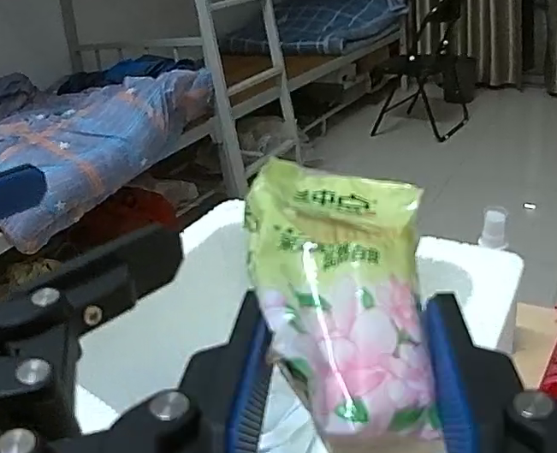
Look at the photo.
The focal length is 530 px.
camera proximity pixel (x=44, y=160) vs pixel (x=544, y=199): pixel (x=44, y=160)
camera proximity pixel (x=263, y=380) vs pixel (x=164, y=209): pixel (x=263, y=380)
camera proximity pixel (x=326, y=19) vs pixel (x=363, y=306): pixel (x=363, y=306)
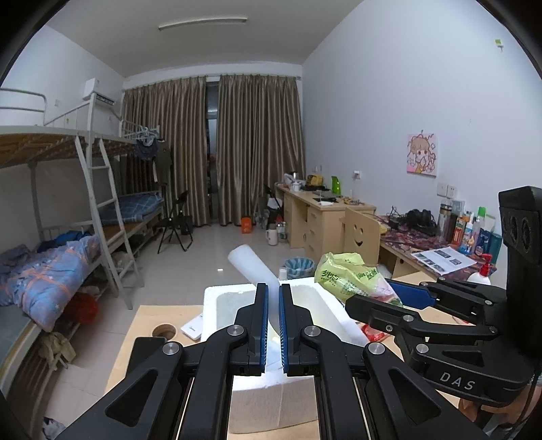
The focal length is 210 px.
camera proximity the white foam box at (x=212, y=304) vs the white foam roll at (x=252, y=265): white foam roll
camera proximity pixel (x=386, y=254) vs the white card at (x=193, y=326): white card at (x=193, y=326)
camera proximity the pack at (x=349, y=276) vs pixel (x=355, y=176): pack at (x=349, y=276)
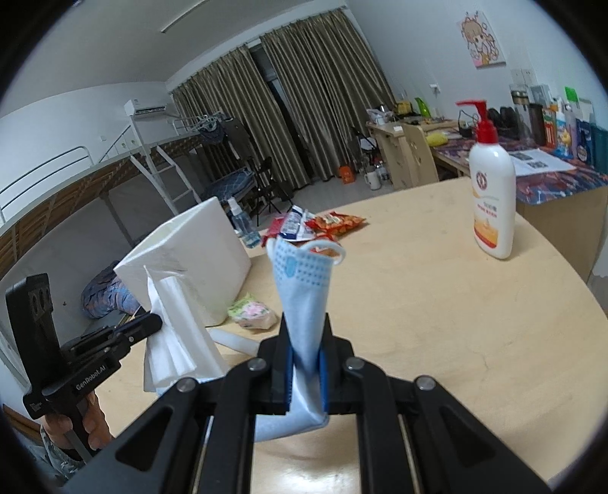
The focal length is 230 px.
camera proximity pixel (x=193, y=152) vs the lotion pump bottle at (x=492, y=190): lotion pump bottle at (x=492, y=190)
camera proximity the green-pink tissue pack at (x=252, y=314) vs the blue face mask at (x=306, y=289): blue face mask
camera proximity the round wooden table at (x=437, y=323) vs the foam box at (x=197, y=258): round wooden table
